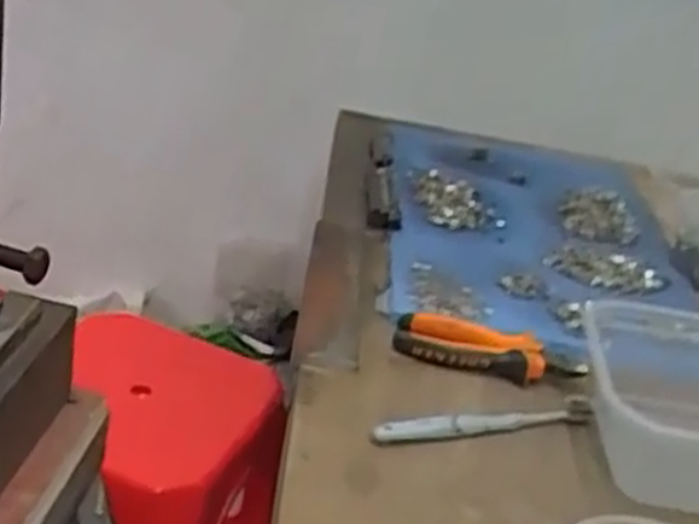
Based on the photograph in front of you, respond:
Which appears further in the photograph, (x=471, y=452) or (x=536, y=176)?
(x=536, y=176)

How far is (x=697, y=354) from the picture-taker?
2.456 feet

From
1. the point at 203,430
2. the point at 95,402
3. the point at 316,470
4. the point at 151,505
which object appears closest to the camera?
the point at 316,470

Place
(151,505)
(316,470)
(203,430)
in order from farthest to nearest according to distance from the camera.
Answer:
(203,430) → (151,505) → (316,470)

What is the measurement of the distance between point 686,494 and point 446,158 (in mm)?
602

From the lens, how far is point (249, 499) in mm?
1312

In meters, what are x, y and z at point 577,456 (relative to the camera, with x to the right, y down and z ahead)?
(0.160, 0.137, 0.680)

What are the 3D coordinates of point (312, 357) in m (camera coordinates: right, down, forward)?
(-0.028, 0.072, 0.719)

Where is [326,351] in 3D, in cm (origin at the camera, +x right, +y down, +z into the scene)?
(-1.7, 6.8, 72.5)

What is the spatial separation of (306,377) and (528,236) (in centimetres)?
35.9

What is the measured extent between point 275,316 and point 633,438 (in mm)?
1148

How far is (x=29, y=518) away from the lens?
1.906ft

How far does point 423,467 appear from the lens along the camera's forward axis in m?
0.642

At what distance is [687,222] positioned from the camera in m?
1.073

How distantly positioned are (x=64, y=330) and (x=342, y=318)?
0.214m

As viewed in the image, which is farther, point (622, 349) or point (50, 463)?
point (622, 349)

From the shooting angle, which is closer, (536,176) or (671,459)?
(671,459)

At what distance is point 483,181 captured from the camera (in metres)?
1.127

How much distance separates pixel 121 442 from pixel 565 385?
569mm

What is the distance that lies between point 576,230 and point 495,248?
0.106 m

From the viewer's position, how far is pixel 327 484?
603mm

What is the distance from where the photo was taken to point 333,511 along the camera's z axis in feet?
1.894

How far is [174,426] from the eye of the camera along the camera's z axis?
1099 mm
